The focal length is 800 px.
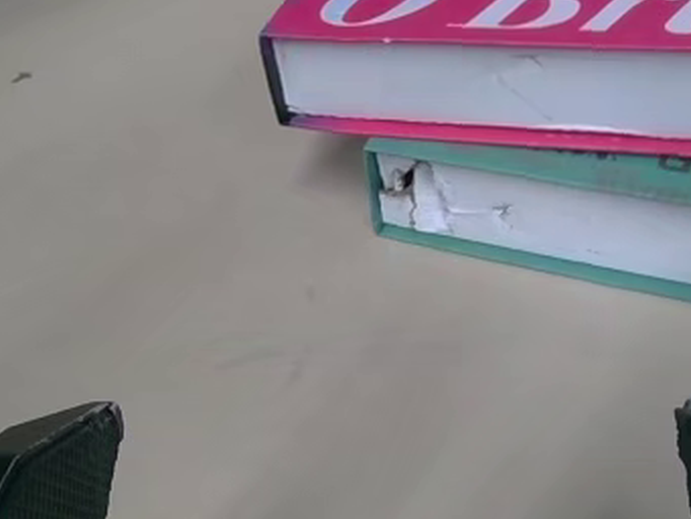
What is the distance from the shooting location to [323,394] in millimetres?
213

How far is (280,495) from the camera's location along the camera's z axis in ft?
0.63

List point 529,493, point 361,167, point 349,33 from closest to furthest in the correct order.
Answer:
1. point 529,493
2. point 349,33
3. point 361,167

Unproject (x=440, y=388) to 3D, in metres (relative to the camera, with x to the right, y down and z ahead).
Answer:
(0.025, 0.035, 0.211)

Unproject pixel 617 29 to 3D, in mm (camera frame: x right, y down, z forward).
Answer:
(67, -56, 204)

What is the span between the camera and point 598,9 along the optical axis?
0.21 meters

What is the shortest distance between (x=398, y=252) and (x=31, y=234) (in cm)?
12.9

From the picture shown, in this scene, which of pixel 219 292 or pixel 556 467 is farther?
pixel 219 292

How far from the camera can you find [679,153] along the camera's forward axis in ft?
0.68

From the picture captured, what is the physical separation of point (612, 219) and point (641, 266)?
0.02 m

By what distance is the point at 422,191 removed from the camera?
0.24 m

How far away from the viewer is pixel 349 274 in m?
0.24

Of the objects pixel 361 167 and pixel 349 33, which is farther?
pixel 361 167

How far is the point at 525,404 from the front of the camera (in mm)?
205

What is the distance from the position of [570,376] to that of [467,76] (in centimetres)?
8.4

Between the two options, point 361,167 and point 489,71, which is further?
point 361,167

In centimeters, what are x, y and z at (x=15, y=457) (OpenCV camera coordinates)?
(-3.1, 1.9, 7.3)

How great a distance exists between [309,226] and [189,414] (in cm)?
7.9

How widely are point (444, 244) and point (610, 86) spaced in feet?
0.22

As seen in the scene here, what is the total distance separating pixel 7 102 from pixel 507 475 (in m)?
0.26

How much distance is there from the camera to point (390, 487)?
7.52 inches

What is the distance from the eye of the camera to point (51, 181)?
0.29 m

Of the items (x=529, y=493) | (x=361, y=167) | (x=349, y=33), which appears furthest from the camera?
(x=361, y=167)
